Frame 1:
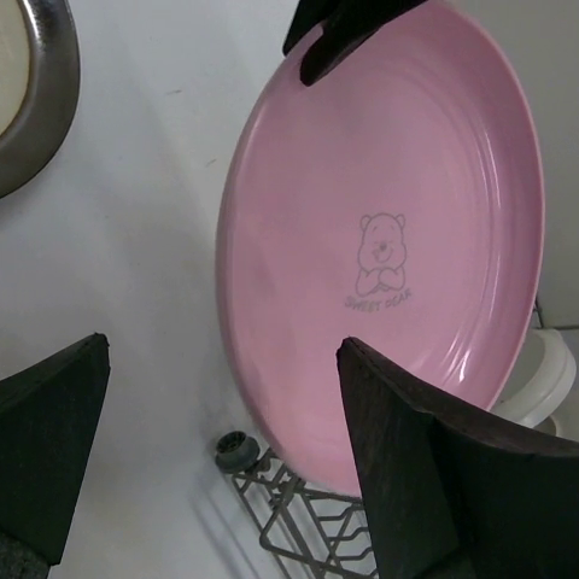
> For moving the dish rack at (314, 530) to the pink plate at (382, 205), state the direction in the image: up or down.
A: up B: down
A
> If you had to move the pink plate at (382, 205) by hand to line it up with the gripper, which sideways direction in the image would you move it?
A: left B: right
A
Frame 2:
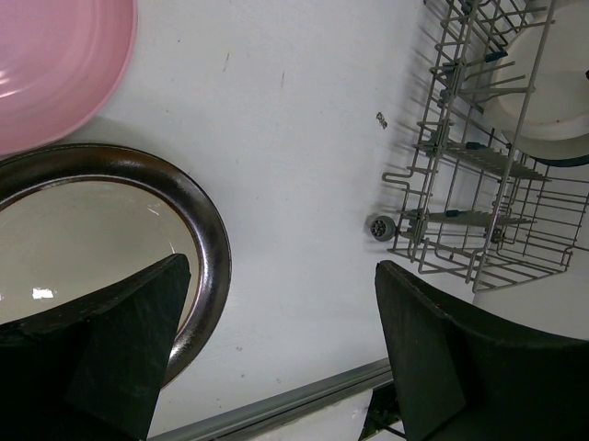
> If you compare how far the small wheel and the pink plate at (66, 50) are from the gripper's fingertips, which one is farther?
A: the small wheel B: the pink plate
A
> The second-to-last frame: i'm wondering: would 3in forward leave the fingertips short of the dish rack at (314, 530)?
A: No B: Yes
A
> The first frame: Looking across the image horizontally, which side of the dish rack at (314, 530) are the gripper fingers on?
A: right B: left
B
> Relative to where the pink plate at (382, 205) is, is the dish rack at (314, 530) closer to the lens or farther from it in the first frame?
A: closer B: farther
B
